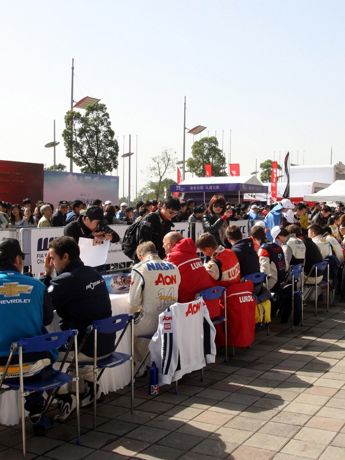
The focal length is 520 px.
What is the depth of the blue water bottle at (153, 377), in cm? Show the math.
Edges: (154, 362), (153, 395)
Real span ≈ 30.3 cm
Span in the image = √((154 − 153)² + (395 − 362)²) = 33 px
Depth = focal length × real span / span in the image = 520 × 30.3 / 33 = 477.5 cm
